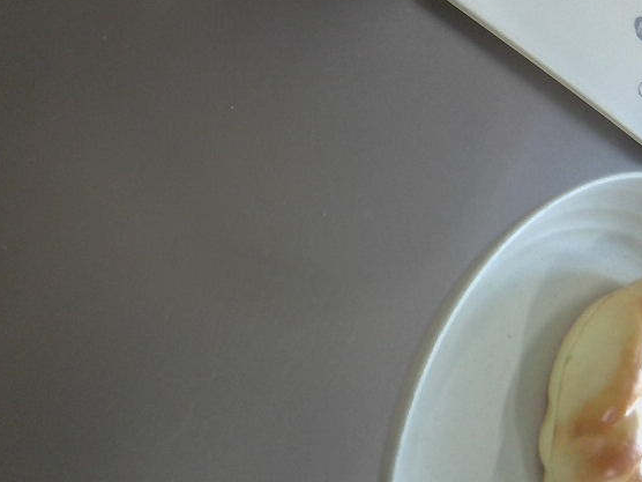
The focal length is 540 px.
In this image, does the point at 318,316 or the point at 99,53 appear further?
the point at 318,316

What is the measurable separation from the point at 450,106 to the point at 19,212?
24.9 cm

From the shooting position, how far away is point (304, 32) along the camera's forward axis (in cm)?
29.8

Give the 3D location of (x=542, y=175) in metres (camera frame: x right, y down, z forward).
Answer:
(0.155, -0.046, 0.372)

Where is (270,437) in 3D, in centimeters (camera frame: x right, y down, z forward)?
(-3.0, 11.6, 32.1)

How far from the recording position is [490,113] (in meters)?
0.35

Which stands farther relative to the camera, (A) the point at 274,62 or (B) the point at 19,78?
(A) the point at 274,62

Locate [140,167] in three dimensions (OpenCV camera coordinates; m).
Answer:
(-0.092, -0.038, 0.276)

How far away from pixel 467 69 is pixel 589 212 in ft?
0.55

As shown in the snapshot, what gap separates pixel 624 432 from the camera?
195mm

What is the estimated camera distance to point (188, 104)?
0.919 feet

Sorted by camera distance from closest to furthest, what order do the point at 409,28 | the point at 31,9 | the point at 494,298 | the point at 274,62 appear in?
the point at 494,298, the point at 31,9, the point at 274,62, the point at 409,28

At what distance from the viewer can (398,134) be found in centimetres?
32.7

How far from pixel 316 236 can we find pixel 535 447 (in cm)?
16.1

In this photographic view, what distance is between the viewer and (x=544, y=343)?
0.21 m

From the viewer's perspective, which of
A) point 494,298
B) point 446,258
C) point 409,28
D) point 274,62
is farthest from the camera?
point 446,258

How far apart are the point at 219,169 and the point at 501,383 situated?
177 millimetres

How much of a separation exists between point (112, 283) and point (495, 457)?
0.20 m

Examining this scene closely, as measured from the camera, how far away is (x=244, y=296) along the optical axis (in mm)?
304

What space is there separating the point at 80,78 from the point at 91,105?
0.01 m

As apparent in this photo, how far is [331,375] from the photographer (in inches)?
13.03

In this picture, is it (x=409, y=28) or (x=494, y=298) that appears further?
(x=409, y=28)

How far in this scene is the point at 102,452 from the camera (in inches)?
11.28
